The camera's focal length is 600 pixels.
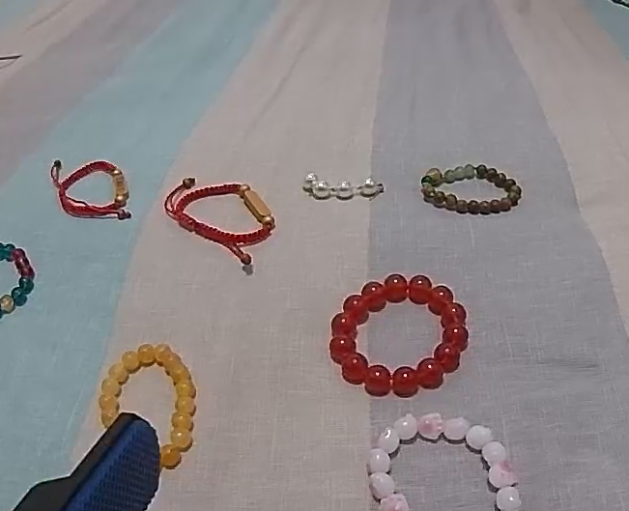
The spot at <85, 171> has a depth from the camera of 44.4 cm.
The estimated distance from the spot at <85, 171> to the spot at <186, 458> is 26.6 cm.
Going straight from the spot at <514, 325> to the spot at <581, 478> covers 9.8 cm.
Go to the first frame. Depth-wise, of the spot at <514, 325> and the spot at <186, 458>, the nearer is the spot at <186, 458>.
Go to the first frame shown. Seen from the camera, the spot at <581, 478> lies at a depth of 24.5 cm.
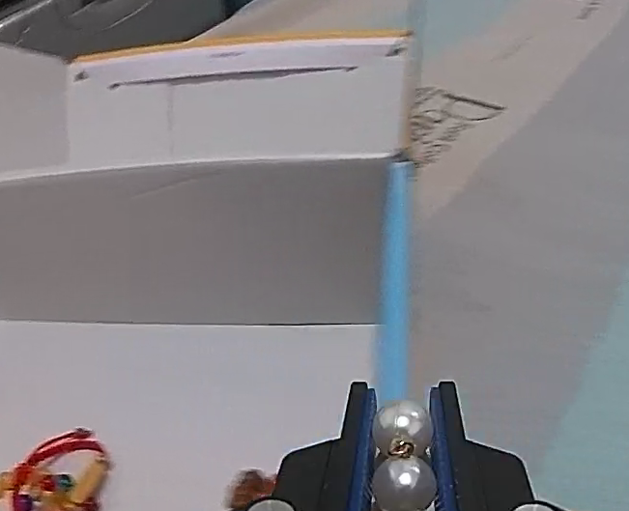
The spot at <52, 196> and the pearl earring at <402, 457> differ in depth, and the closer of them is the pearl earring at <402, 457>.
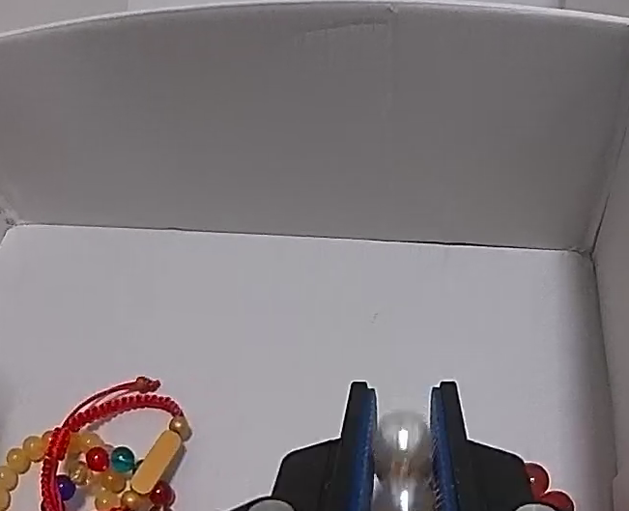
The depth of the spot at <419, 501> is 10.7 cm.
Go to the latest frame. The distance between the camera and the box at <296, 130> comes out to 24.6 cm.
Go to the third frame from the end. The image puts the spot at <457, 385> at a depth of 29.1 cm.
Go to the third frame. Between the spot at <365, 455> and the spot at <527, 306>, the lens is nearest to the spot at <365, 455>.
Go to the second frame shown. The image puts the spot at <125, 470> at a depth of 31.2 cm.
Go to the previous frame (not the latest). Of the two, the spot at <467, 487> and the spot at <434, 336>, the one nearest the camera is the spot at <467, 487>.
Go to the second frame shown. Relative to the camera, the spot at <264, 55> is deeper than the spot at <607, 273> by 15.5 cm.
